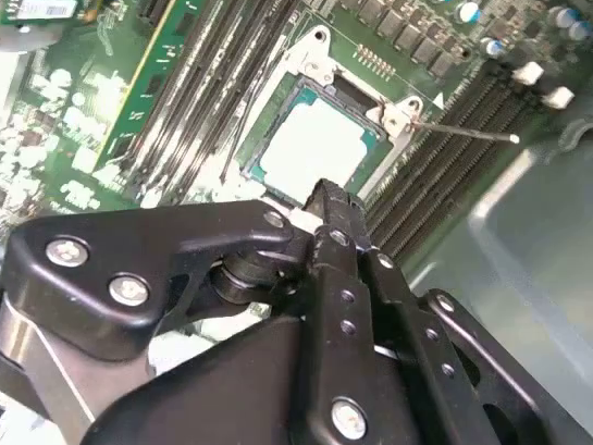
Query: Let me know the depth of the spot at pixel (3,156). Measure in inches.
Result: Around 8.9 in.
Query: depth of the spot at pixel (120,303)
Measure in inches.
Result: Around 2.6 in.
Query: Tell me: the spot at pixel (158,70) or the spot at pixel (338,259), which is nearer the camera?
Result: The spot at pixel (338,259).
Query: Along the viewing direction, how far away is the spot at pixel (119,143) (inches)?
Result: Around 7.8 in.
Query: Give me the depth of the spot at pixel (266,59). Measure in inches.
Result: Around 8.0 in.
